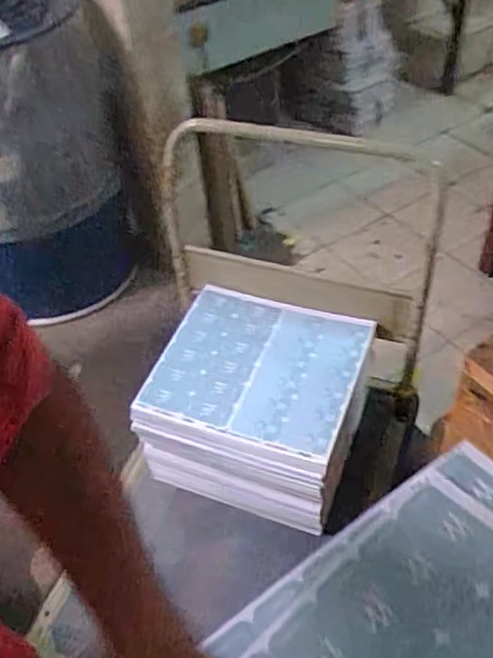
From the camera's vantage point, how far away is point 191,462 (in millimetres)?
1330

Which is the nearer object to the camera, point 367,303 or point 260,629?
point 260,629

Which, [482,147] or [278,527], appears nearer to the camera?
[278,527]

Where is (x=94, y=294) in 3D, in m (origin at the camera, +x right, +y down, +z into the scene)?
(-0.524, -0.117, 2.181)

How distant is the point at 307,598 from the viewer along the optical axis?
0.548m

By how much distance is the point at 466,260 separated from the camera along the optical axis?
2301 mm

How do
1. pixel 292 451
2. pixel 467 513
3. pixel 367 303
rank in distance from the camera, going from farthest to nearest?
pixel 367 303
pixel 292 451
pixel 467 513

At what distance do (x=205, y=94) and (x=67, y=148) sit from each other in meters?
0.673

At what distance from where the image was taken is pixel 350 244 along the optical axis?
2.319 m

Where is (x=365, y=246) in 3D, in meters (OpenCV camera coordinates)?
(0.429, -0.298, 2.299)

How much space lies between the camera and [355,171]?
2704 millimetres

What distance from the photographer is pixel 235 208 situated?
243.8 centimetres

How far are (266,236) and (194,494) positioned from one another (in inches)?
53.20

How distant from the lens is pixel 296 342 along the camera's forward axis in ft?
4.376

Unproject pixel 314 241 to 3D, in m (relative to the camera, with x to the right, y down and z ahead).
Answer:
(0.258, -0.334, 2.431)

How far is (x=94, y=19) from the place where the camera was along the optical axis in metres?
1.946

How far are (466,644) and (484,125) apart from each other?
254.6 cm

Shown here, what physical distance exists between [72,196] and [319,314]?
944 millimetres

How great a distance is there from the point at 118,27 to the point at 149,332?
97.6 cm

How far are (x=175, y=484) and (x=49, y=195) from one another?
986mm

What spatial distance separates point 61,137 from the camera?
1843 mm

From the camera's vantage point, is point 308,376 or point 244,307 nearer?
point 308,376

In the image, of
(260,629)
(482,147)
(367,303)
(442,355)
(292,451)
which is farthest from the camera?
(482,147)
